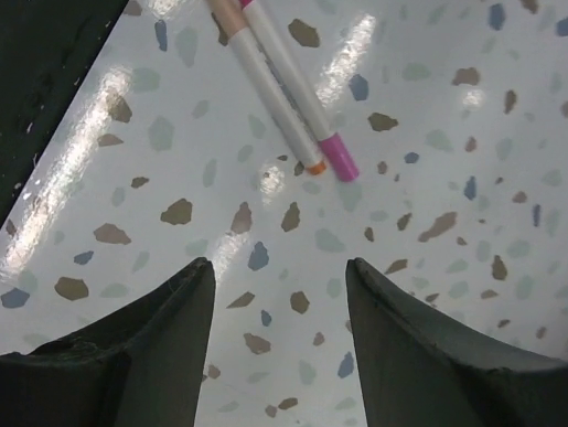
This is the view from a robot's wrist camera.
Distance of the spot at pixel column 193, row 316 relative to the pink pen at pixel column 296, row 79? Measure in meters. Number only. 0.172
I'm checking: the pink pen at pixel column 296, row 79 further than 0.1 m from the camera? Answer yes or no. yes
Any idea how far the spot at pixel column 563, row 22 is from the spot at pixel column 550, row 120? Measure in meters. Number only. 0.063
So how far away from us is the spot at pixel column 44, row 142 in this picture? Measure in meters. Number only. 0.238
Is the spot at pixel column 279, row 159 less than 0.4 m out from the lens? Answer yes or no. yes
